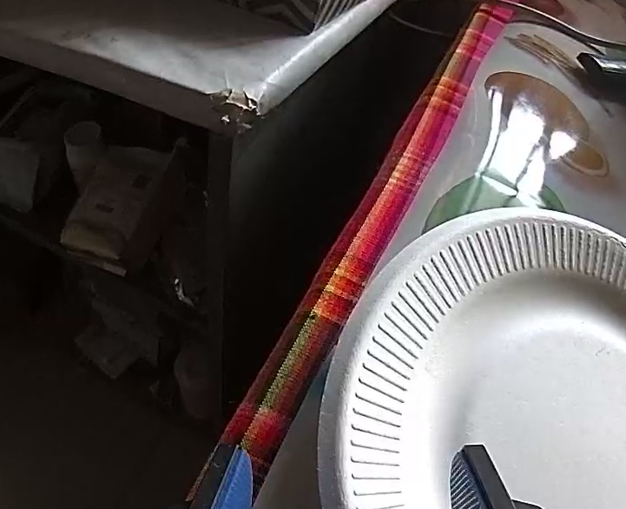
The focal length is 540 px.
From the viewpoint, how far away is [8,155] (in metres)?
0.477

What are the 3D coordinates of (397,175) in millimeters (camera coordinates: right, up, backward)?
(34, 33, -217)

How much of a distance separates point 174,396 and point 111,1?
23.88 inches

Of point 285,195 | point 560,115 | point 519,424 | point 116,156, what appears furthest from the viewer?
point 116,156

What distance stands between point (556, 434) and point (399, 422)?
0.055m

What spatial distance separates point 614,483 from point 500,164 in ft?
0.469

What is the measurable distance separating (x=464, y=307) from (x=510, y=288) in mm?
21

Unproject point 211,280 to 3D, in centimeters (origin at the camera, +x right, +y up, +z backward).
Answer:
(-7.5, -1.9, -39.0)

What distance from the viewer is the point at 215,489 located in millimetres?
99

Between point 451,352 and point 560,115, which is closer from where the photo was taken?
point 451,352

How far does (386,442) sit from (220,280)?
0.883 feet

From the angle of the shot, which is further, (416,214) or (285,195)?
(285,195)

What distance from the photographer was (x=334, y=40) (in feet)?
0.966

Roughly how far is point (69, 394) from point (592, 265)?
2.517 ft

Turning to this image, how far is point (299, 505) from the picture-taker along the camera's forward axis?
0.131m

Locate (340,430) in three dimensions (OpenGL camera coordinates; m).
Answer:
(0.007, -0.043, -0.127)

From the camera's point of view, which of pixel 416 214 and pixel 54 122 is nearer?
pixel 416 214

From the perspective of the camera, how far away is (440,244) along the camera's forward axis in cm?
16.3

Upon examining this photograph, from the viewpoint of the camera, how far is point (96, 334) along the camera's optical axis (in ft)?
2.462

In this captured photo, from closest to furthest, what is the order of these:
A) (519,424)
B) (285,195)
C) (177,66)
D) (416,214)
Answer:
1. (519,424)
2. (416,214)
3. (177,66)
4. (285,195)

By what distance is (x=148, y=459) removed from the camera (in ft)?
2.310

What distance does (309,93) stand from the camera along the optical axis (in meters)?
0.335

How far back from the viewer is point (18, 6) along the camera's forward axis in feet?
0.909
